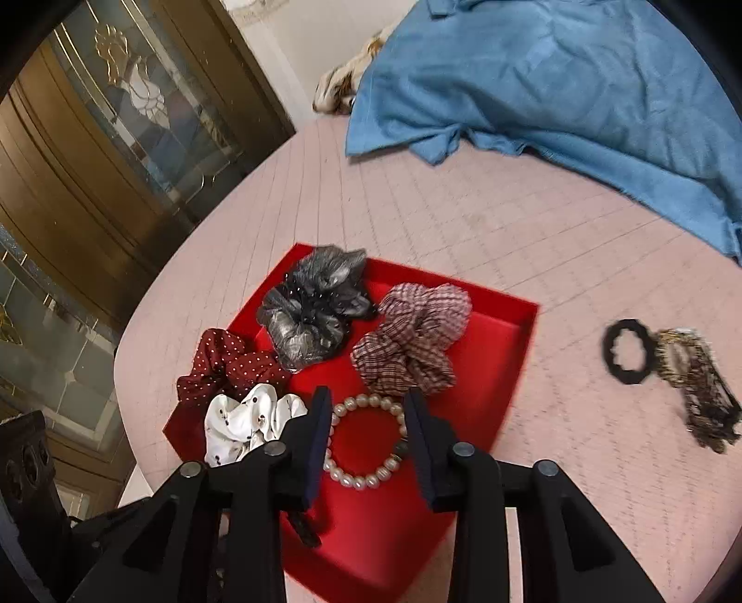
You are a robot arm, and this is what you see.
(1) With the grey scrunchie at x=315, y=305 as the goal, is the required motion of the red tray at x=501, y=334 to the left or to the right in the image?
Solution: left
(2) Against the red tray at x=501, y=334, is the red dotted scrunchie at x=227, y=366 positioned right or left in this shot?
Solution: left
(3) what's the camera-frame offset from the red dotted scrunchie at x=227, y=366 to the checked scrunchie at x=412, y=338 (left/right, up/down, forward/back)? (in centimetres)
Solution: right: 14.4 cm, then up: 2.5 cm, then back: 2.1 cm
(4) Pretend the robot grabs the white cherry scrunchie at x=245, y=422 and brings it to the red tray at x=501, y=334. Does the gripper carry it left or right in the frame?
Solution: right
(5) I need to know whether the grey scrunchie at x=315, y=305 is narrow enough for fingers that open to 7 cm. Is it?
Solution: no
